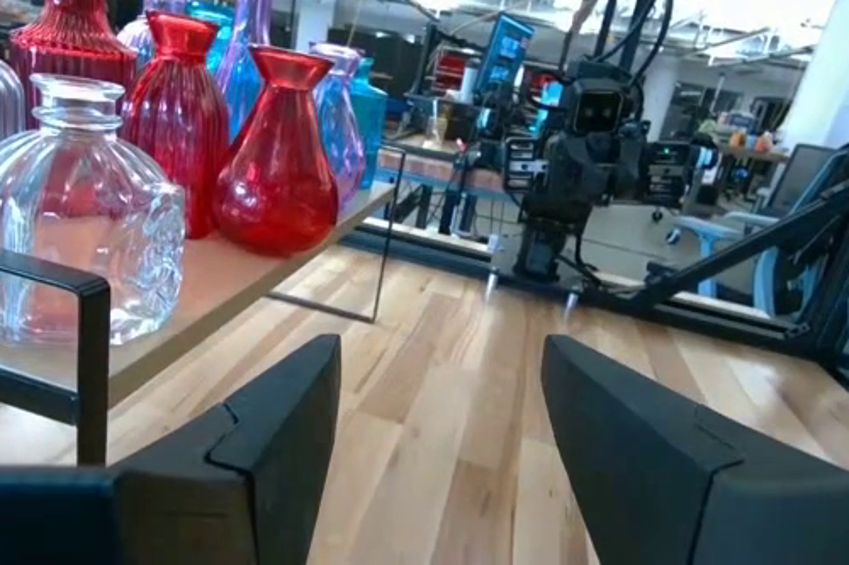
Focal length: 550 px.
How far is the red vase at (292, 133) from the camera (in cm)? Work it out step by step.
Real size: about 9.9 cm
Opposite edges: (263, 253), (312, 57)
Apparent size = sqrt((312 - 263)^2 + (253 - 57)^2) = 202 px
Distance from the camera = focal length * real size / apparent size = 550 * 9.9 / 202 = 27.0 cm
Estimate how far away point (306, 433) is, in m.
0.079
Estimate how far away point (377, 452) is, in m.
0.378
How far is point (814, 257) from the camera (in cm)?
70.1
